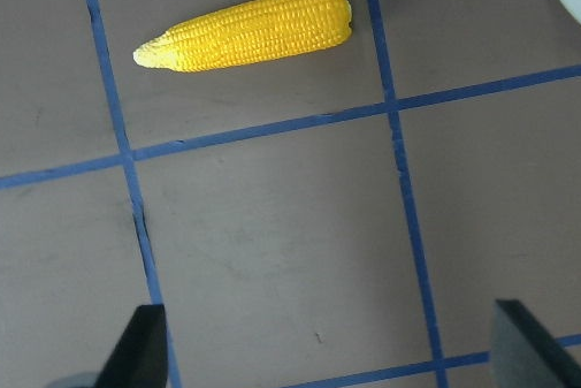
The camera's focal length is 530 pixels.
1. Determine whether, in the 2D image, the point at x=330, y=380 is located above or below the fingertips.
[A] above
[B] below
B
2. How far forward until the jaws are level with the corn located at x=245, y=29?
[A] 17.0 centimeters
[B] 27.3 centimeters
B
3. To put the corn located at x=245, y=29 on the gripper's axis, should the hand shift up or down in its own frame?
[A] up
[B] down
A
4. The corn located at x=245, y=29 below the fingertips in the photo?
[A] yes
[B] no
B
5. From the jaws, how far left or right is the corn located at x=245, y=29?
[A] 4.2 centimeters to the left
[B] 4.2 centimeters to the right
A
